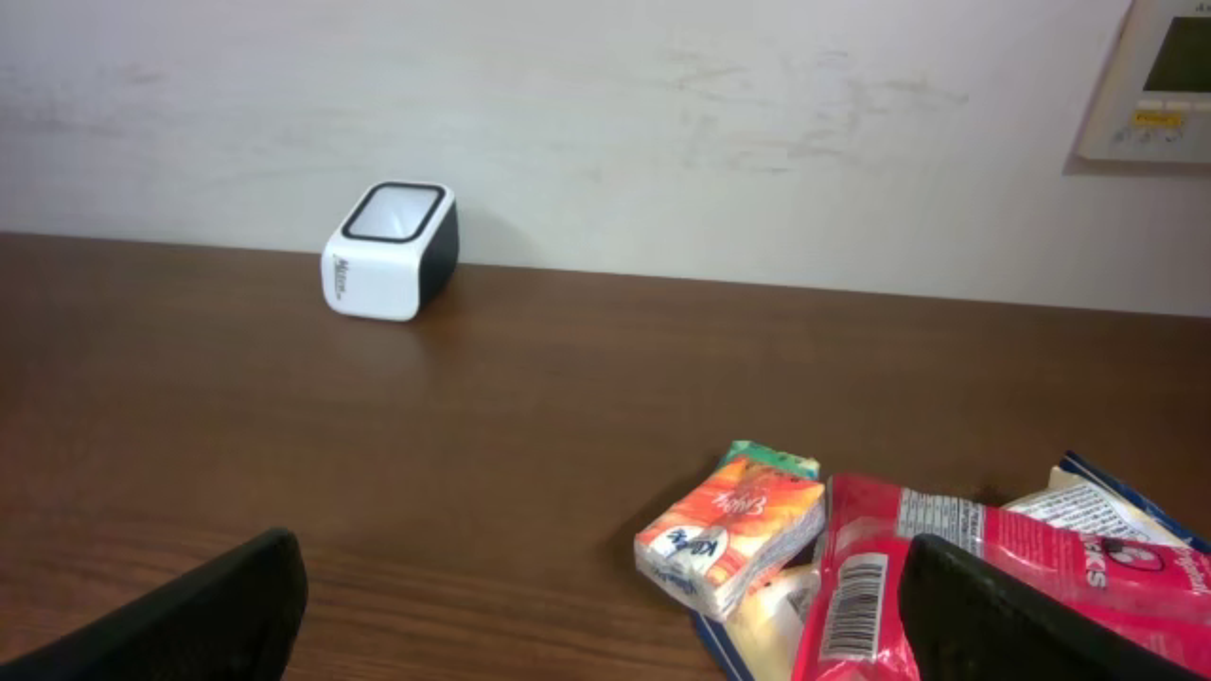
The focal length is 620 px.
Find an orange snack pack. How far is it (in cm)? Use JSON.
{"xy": [738, 528], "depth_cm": 26.0}
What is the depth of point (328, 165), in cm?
62.4
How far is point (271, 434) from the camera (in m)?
0.395
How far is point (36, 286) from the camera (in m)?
0.580
